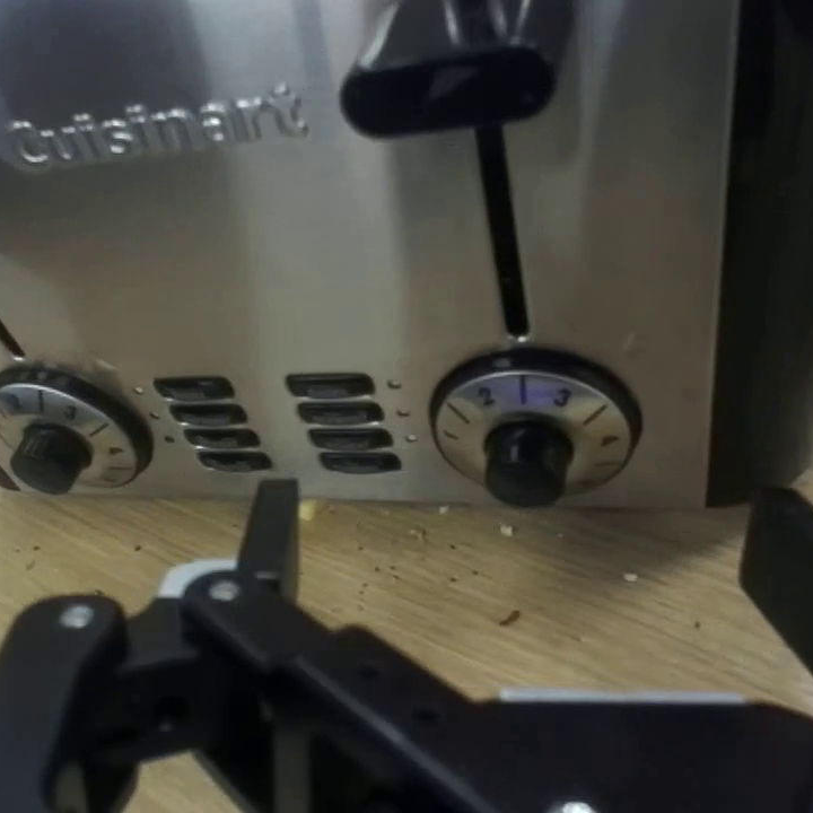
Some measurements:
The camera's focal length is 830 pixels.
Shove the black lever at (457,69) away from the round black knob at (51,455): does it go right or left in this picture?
Right.
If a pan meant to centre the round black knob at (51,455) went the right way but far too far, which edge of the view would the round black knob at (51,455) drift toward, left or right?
Right.
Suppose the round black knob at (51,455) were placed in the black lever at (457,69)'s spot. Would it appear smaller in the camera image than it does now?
No.
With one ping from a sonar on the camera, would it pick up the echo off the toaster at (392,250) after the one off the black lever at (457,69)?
Yes.
